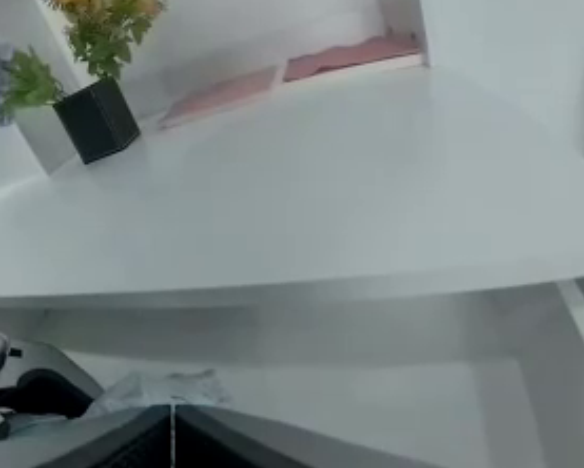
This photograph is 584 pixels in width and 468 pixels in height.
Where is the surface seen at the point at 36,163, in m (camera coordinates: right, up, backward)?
(-0.493, 0.150, -0.482)

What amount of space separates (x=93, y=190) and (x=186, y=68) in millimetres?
411

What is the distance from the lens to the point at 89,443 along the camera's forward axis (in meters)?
0.065

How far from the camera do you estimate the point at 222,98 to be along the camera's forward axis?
497mm

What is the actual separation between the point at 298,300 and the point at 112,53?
453mm

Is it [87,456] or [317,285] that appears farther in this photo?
[317,285]

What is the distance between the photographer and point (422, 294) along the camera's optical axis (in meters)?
0.148

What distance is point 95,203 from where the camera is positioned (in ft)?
0.990

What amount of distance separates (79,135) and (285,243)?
1.475 ft

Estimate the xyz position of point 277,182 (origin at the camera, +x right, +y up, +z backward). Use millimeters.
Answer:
(-10, 39, -241)

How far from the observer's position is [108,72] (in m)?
0.383

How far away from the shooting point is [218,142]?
349mm

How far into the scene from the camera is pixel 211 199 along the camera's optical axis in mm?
242

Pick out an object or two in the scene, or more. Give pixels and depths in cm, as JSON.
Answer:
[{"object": "drawer floor", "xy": [433, 401], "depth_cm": 21.8}, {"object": "flower pot", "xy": [98, 119], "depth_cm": 41.7}]

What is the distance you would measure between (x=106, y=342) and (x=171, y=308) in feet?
0.279

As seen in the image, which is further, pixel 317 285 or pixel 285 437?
pixel 317 285

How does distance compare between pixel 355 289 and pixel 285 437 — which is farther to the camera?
pixel 355 289

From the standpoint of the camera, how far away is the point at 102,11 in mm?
322
